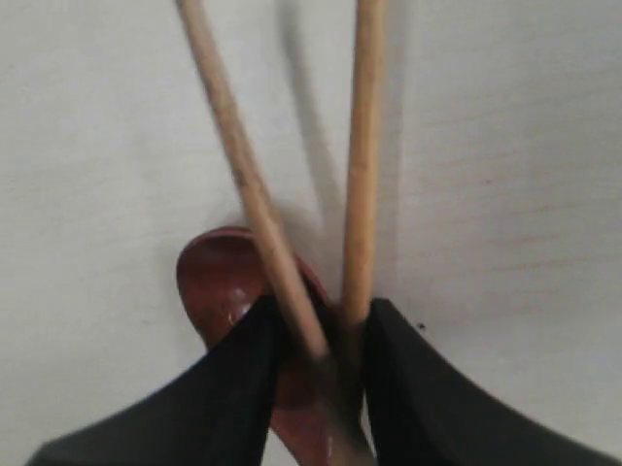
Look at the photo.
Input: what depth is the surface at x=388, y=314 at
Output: 10.7cm.
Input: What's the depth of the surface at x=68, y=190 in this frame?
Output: 12.6cm.
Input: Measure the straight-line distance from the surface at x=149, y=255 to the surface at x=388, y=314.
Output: 6.4cm.
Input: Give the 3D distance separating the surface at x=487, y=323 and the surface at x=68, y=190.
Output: 11.1cm.
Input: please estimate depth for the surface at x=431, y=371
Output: 8.3cm.
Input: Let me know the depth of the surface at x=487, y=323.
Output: 11.6cm.
